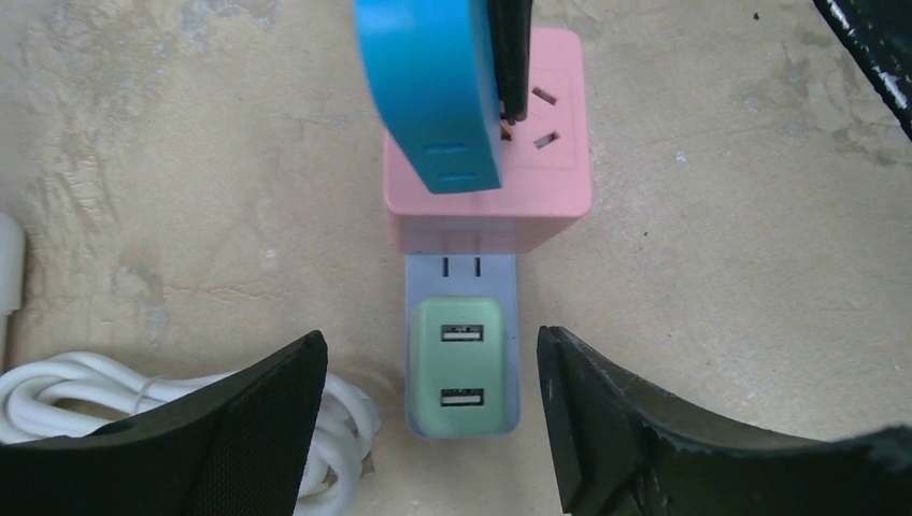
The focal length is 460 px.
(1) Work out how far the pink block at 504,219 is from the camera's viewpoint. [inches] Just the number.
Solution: 5.1
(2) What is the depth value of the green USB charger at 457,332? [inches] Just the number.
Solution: 5.3
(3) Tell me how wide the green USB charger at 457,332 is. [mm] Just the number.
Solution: 28
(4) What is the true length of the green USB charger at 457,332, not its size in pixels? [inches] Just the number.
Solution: 1.6
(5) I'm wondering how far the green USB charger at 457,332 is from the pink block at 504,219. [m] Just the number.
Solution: 0.035
